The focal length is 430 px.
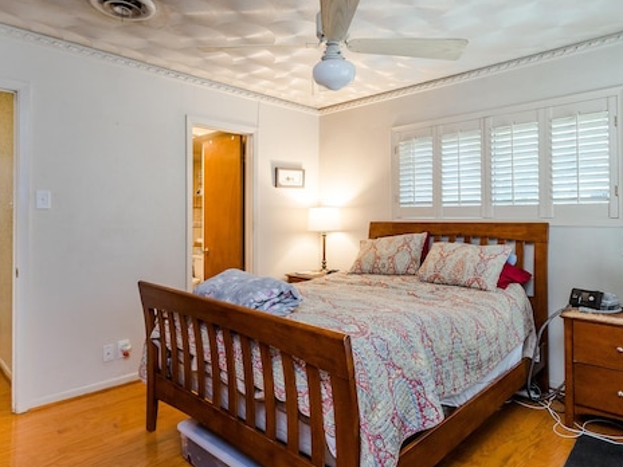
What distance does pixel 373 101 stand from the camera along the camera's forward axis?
4.10 m

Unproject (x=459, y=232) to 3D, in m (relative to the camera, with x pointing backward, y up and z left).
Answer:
(-3.41, 0.01, -1.21)

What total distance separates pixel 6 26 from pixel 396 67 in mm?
2633

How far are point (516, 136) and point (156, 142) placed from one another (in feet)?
9.18

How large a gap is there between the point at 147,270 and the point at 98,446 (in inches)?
51.8

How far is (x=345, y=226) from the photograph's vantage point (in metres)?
4.40

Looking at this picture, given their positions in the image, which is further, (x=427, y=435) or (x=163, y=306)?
(x=163, y=306)

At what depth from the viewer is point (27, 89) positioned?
113 inches

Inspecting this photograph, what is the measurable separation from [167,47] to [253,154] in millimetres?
1315

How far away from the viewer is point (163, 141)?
11.5ft

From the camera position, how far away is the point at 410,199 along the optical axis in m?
3.85

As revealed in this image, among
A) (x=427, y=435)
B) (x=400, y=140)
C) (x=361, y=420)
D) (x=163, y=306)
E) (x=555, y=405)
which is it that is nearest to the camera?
(x=361, y=420)

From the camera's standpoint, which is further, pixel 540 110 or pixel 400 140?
pixel 400 140

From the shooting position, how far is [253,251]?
13.7 feet

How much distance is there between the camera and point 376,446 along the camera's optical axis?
1.48 meters

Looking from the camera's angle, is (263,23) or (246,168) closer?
(263,23)

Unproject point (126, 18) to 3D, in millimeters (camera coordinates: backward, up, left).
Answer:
(-2545, 1272, 1081)

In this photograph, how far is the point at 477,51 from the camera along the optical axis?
2948 mm

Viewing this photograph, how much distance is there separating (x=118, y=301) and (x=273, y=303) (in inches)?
70.1

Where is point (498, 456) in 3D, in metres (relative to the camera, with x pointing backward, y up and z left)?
(-2.24, -1.17, -0.98)

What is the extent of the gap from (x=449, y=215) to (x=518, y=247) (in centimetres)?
65

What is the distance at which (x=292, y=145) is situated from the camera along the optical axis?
174 inches

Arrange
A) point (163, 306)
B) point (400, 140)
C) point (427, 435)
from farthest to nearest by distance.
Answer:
point (400, 140), point (163, 306), point (427, 435)
